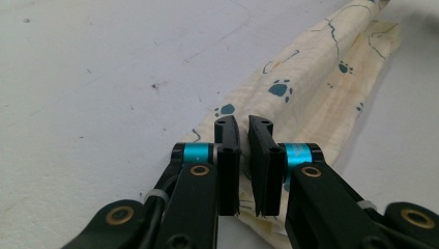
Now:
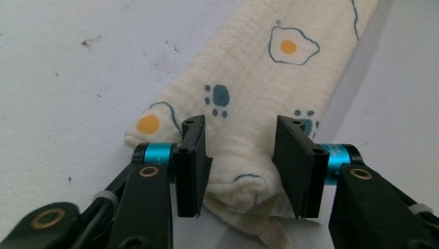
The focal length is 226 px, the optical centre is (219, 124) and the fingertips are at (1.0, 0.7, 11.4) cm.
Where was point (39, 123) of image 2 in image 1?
[118, 146]
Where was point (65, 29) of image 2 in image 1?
[139, 73]
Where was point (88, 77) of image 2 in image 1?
[156, 113]
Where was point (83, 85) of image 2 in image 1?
[152, 119]
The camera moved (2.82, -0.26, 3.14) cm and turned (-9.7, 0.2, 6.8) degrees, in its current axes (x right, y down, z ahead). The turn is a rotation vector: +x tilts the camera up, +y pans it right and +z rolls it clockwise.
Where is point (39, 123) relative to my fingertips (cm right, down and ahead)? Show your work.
In image 1: (118, 146)
Lens distortion: small
With the camera's turn undone = (118, 146) rotated by (9.7, -0.2, -6.8) degrees = (119, 120)
Parallax in x = 119 - 39 = 80 px
Pixels from centre = 119 - 219 = -100 px
Depth = (focal length × move right - pixels from centre × move ahead) / parallax = (226 × 2.82 - (-100) × 3.14) / 80 = (637.32 - (-314)) / 80 = 951.32 / 80 = 11.9 cm
Right of the camera = (x - centre x) × depth / focal length = (39 - 219) × 11.9 / 226 = -9.5 cm
Down from the camera = (y - centre y) × depth / focal length = (123 - 124) × 11.9 / 226 = -0.1 cm
From the fingertips = (right, down, depth) - fingertips = (-9.5, -0.1, 11.9) - (1.0, 0.7, 11.4) = (-10.5, -0.8, 0.5) cm
Between the fingers? no
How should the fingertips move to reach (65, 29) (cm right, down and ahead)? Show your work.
In image 1: (139, 73)
Lens distortion: small
With the camera's turn undone = (139, 73) rotated by (9.7, -0.2, -6.8) degrees = (126, 41)
Parallax in x = 126 - 65 = 61 px
Pixels from centre = 126 - 219 = -93 px
Depth = (focal length × move right - pixels from centre × move ahead) / parallax = (226 × 2.82 - (-93) × 3.14) / 61 = (637.32 - (-292.02)) / 61 = 929.34 / 61 = 15.2 cm
Right of the camera ≈ -10.5 cm
Down from the camera ≈ -6.5 cm
From the fingertips = (right, down, depth) - fingertips = (-10.5, -6.5, 15.2) - (1.0, 0.7, 11.4) = (-11.5, -7.2, 3.8) cm
Between the fingers? no
